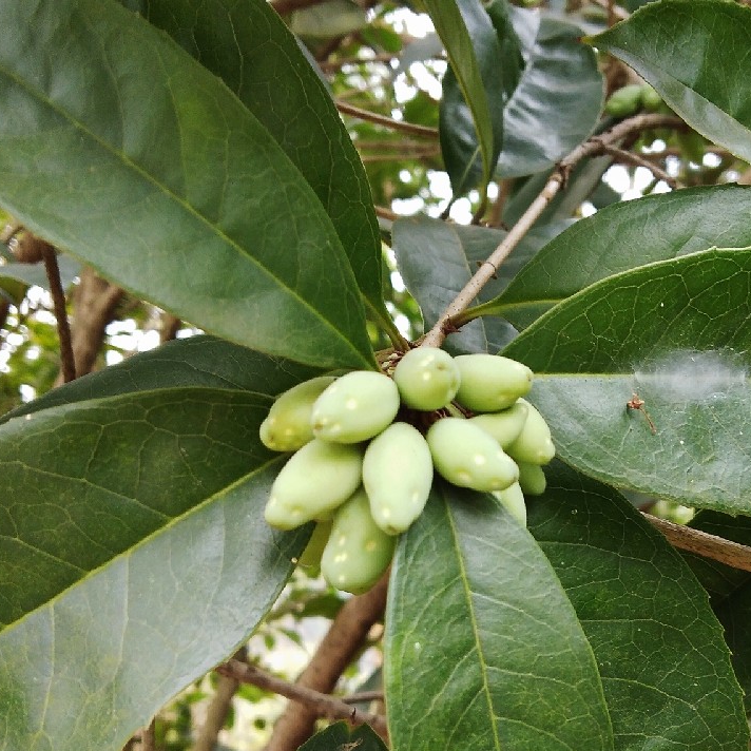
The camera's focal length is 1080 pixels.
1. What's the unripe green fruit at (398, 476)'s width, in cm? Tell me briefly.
Just about 1.0 cm.
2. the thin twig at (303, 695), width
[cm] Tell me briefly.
Something like 0.4 cm.
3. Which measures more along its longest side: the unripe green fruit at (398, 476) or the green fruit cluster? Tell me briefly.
The green fruit cluster.
